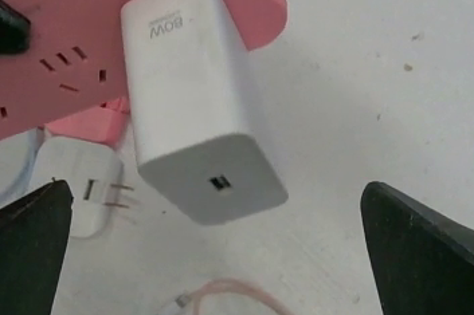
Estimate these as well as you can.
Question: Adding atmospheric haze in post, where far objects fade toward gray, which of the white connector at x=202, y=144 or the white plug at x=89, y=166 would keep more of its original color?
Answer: the white connector

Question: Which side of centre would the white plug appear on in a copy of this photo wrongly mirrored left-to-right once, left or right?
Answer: right

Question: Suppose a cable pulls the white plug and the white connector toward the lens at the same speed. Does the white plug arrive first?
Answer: no

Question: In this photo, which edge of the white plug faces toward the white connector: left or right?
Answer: right

